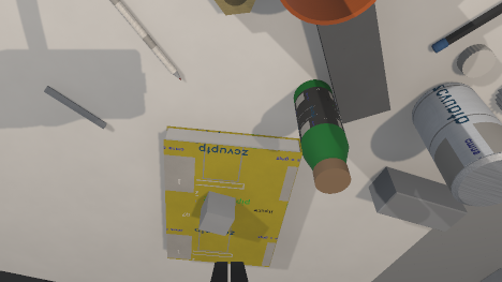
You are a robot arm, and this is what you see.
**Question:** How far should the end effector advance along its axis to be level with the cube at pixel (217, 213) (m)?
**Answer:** 0.288

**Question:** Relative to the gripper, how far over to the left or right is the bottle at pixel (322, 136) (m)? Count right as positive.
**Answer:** 0.084

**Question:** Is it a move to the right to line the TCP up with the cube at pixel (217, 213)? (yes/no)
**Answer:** no

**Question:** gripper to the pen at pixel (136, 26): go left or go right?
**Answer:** left

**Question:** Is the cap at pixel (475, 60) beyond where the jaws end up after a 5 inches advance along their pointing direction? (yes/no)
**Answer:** yes

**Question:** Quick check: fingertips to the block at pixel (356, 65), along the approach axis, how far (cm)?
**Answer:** 27.8

